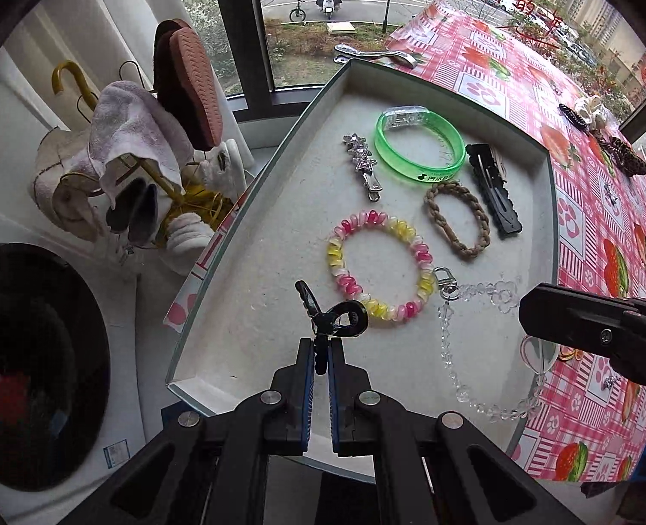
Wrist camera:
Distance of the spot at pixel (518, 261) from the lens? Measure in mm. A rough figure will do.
About 171 mm.
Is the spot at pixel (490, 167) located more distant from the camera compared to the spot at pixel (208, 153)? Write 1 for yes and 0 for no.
0
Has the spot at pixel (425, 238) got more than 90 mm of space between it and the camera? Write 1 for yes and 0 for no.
1
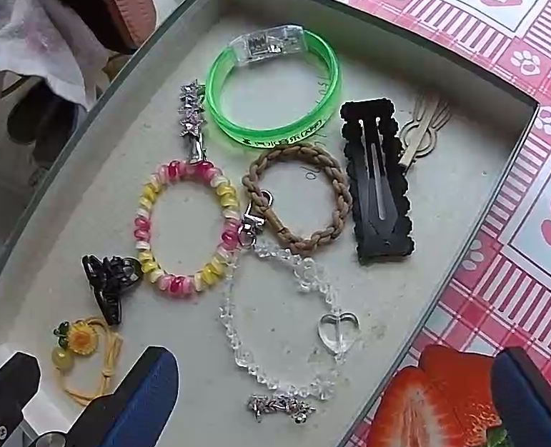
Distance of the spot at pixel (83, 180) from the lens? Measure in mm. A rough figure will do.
About 261 mm.
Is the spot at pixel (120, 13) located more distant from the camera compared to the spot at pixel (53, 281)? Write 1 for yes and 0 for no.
1
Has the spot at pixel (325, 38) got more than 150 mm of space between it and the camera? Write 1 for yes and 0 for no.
1
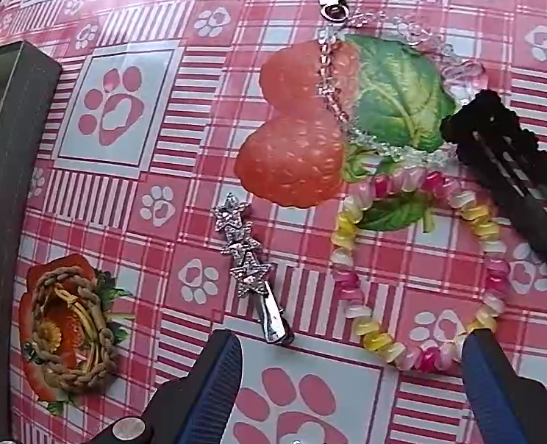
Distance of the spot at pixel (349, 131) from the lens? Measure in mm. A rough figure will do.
About 176 mm.
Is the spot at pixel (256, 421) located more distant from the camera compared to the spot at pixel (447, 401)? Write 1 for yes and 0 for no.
1
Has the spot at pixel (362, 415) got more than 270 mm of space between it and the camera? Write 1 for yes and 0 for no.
0
